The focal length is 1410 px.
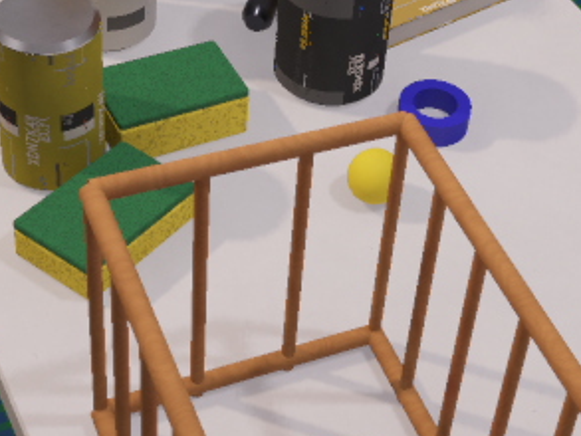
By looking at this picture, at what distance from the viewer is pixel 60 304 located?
0.867 m

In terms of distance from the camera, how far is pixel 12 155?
3.000 feet

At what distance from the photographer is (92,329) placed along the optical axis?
74.9 cm

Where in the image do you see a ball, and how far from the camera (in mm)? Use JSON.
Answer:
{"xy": [369, 175], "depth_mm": 914}

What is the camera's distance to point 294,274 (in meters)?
0.779

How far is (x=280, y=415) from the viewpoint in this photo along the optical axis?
0.817 m

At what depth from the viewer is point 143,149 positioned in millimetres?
947

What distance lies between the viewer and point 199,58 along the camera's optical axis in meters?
0.975

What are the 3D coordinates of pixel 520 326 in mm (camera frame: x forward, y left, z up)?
(647, -106, -50)

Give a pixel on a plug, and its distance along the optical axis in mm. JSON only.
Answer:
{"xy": [260, 6], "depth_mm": 1046}

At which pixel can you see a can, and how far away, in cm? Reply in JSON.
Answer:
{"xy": [48, 84], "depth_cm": 86.2}

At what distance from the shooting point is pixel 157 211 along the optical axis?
2.899 ft
